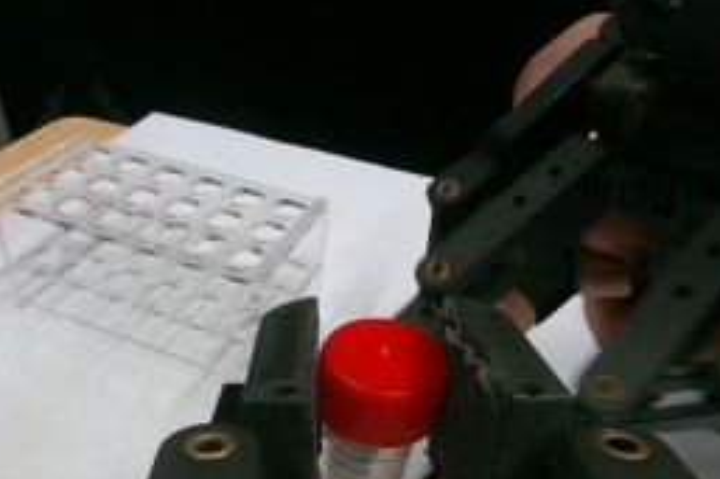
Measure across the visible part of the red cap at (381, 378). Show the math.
True size ~ 2.2 cm
Opposite edges: (381, 320), (381, 446)
Size in the image = 446 - 320 = 126 px
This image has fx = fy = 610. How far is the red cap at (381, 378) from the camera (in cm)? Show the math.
Distance from the camera = focal length * true size / size in the image = 610 * 2.2 / 126 = 10.7 cm
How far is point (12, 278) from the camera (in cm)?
36.2
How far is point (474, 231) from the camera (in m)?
0.142
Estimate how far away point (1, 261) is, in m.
0.376
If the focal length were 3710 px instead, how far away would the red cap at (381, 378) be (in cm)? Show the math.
Distance from the camera = focal length * true size / size in the image = 3710 * 2.2 / 126 = 64.8 cm
